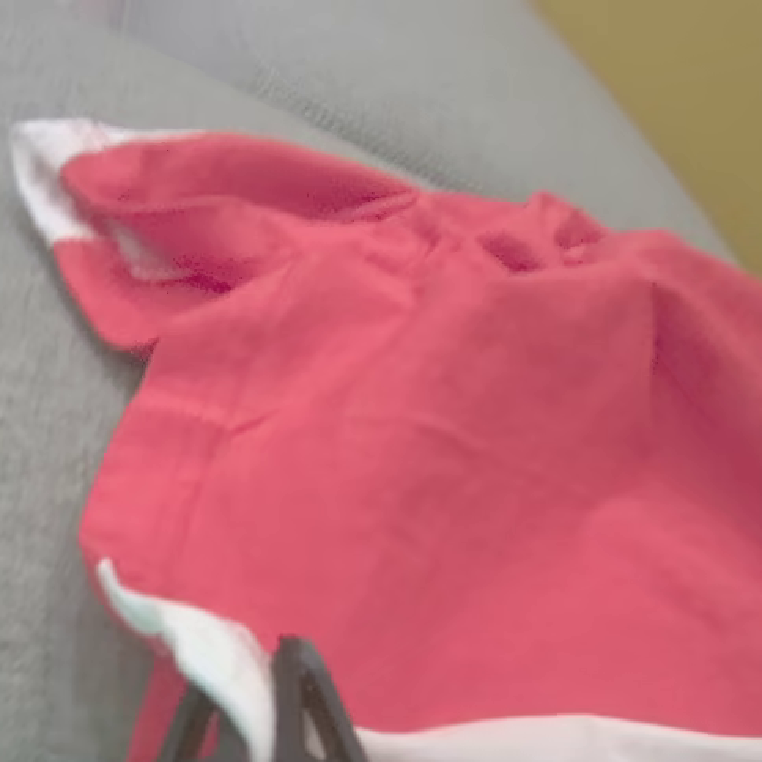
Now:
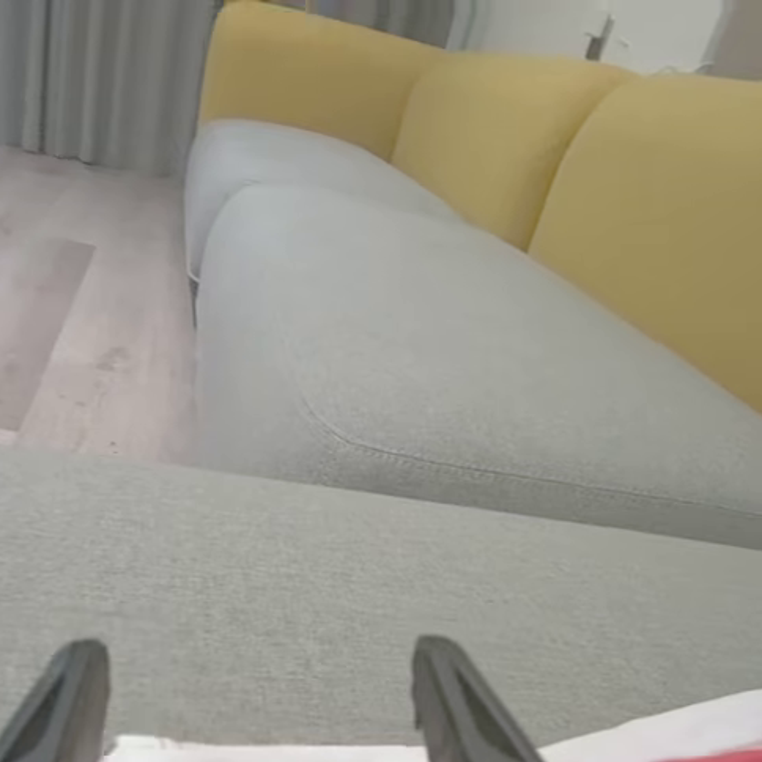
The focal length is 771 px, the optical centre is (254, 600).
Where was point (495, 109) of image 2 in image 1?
out of view
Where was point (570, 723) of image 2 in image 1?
hidden
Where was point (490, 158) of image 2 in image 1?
out of view
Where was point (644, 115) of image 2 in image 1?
out of view
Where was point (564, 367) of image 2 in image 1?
[530, 92]
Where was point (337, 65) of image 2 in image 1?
out of view
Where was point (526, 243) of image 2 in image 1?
out of view
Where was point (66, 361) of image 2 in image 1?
out of view
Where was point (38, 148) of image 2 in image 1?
out of view
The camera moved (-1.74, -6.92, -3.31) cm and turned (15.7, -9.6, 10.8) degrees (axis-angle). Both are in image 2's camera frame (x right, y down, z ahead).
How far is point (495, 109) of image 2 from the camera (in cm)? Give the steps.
Same point in image 1: out of view, so can't triangulate
Depth by eye ≈ 172.0 cm
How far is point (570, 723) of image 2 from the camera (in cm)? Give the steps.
Same point in image 1: hidden, so can't triangulate
Depth by eye ≈ 26.2 cm
